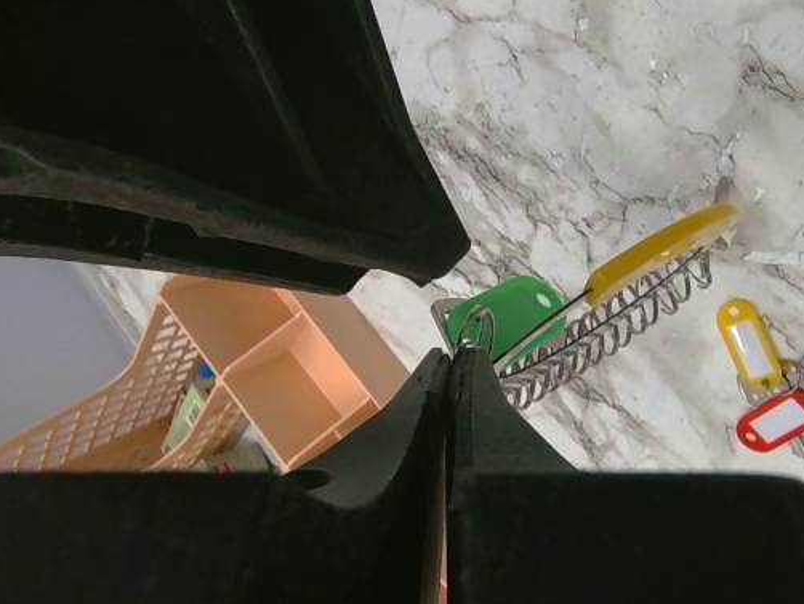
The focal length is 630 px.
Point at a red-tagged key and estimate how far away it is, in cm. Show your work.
Position in the image: (785, 417)
Edge pixels: (768, 400), (790, 439)
Size in pixels = sqrt((790 - 768)**2 + (439 - 400)**2) = 45 px
Physical size ~ 2.3 cm
Depth = focal length * physical size / size in pixels = 630 * 2.3 / 45 = 32.2 cm
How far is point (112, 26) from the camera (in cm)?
8.5
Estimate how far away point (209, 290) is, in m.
0.488
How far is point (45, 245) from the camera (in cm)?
10.8
